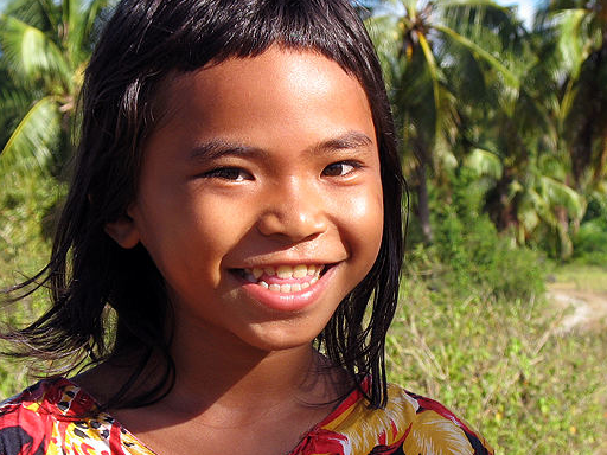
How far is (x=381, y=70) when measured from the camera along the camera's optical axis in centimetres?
122

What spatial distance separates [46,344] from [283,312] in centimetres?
44

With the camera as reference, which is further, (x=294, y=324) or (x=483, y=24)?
(x=483, y=24)

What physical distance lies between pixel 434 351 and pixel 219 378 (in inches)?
173

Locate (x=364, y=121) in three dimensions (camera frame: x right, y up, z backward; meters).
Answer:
(0.08, 0.13, -1.12)

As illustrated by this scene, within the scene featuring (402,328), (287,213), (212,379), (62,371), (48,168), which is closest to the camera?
(287,213)

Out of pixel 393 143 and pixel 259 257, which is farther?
pixel 393 143

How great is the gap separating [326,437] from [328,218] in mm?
292

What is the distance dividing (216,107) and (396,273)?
441 mm

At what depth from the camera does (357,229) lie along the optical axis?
108 centimetres

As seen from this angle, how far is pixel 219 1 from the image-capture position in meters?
1.08

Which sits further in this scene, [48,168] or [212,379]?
[48,168]

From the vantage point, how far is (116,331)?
1.28m

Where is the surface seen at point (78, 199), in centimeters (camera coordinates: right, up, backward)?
(-29, 4, -117)

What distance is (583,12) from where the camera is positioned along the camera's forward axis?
48.9ft

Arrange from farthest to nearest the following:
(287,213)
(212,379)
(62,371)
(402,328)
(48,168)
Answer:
(48,168) → (402,328) → (62,371) → (212,379) → (287,213)

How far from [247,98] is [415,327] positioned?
466 centimetres

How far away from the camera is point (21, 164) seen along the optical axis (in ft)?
40.6

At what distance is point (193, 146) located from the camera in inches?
40.1

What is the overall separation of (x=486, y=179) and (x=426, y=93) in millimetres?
9310

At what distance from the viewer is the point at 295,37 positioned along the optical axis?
3.49 ft

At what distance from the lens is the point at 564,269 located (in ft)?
95.7

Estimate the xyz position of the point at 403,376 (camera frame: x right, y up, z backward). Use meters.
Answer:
(0.59, -0.87, -5.18)
